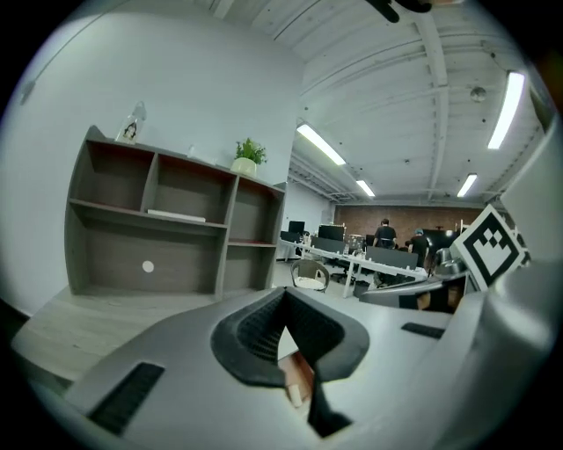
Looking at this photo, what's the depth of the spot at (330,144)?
about 1.778 meters
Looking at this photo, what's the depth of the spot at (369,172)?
about 2.934 meters
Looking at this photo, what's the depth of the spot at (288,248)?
about 3.988 meters
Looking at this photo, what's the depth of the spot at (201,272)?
about 0.534 meters
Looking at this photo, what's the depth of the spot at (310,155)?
about 2.755 meters
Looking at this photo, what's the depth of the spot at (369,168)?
about 2.754 meters
